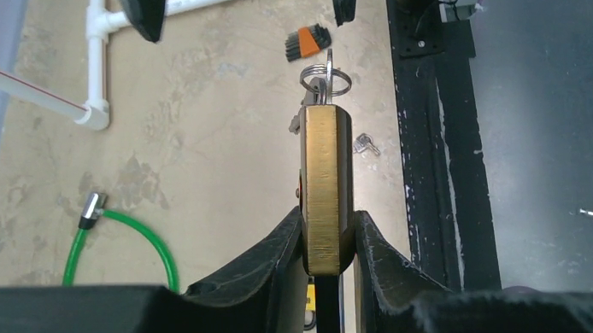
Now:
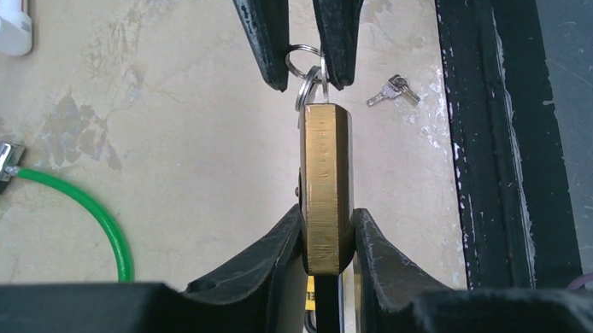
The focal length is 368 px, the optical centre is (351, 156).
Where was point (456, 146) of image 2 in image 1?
[407, 187]
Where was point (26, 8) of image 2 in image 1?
[105, 96]
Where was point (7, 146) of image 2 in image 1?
[95, 194]
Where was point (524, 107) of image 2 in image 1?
[459, 155]
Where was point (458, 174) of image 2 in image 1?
[408, 209]
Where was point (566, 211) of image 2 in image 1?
[490, 236]
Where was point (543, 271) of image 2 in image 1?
[470, 283]
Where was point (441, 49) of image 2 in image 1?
[397, 112]
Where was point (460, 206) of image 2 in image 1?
[410, 233]
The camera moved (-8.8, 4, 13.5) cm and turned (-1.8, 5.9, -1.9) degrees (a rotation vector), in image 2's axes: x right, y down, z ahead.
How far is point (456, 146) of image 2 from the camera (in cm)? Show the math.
Match in image 1: (407, 187)
Lens distortion: small
Without the rotation = (407, 187) rotated by (1.8, -5.9, 1.9) degrees = (368, 176)
Disparity in x = 368 - 456 = -88 px
Pixels from centre = 368 - 351 = 17 px
Depth = (focal length * move right - pixels from centre * move ahead) / disparity = (368 * (-8.8) - 17 * 13.5) / (-88) = (-3238.4 - 229.5) / (-88) = -3467.9 / (-88) = 39.4 cm
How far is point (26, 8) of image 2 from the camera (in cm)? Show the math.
Match in image 1: (105, 96)
Lens distortion: small
Without the rotation = (105, 96) rotated by (1.8, -5.9, 1.9) degrees = (47, 69)
Disparity in y = 69 - 8 = 61 px
Pixels from centre = 69 - 156 = -87 px
Depth = (focal length * move down - pixels from centre * move ahead) / disparity = (368 * 4 - (-87) * 13.5) / 61 = (1472 - (-1174.5)) / 61 = 2646.5 / 61 = 43.4 cm
